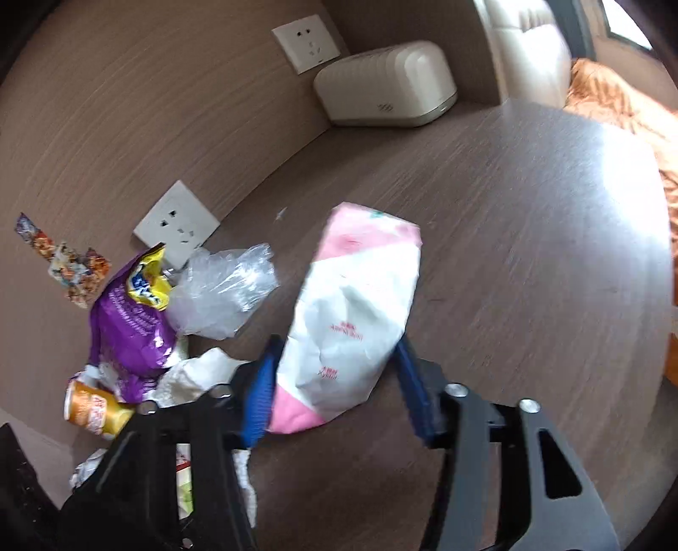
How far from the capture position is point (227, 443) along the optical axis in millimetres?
62

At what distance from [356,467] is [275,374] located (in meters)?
0.063

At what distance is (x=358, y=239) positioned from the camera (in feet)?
0.411

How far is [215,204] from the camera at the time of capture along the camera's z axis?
31.0 cm

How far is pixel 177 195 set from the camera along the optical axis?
0.266 metres

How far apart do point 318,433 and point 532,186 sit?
0.226 m

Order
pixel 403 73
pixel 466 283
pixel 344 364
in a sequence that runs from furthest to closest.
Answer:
pixel 403 73
pixel 466 283
pixel 344 364

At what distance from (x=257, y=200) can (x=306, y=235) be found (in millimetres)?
135

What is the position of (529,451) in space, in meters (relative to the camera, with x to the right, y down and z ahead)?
(0.053, 0.048, 0.045)

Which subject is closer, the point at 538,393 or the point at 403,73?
the point at 538,393

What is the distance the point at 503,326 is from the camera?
0.375 ft

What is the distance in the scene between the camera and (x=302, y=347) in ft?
0.364

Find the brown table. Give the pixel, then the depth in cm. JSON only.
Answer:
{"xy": [529, 254], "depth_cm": 12.8}

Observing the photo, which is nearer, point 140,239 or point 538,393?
point 538,393

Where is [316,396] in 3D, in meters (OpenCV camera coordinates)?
(-0.010, 0.054, 0.111)

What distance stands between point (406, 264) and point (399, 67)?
0.230 m

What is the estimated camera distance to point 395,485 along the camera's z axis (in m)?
0.091

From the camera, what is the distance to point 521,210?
14.7 centimetres
